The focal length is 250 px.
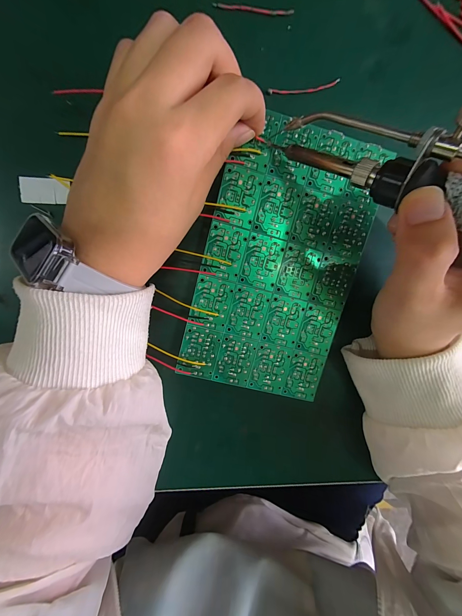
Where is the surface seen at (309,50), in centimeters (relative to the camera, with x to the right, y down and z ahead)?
(5.0, -16.3, 15.8)

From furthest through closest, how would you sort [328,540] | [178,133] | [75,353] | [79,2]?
[328,540] > [79,2] > [75,353] > [178,133]

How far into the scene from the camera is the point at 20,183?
0.519 feet

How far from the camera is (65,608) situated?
5.57 inches

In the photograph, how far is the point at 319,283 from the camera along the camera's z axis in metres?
0.172

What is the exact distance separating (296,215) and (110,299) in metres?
0.123

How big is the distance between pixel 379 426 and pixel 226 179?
0.640ft

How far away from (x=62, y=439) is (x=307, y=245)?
7.19 inches

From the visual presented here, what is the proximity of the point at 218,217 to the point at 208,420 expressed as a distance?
6.07 inches

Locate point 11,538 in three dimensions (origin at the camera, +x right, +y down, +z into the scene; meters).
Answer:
(-0.115, 0.121, 0.131)

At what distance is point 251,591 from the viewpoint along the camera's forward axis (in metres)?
0.196

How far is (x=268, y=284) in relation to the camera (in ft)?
0.554

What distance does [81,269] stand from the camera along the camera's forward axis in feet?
0.381

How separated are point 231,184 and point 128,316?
0.334 ft

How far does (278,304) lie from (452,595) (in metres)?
0.233

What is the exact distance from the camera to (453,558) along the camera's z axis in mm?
176

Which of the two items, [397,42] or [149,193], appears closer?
[149,193]

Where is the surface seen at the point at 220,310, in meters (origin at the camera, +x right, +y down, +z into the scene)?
(-0.007, 0.001, 0.169)

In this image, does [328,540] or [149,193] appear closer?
[149,193]

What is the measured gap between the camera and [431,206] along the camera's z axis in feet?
0.323

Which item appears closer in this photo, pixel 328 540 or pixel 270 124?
pixel 270 124

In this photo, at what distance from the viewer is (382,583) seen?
18.8 centimetres

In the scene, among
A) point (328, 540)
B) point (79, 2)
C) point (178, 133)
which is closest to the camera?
point (178, 133)
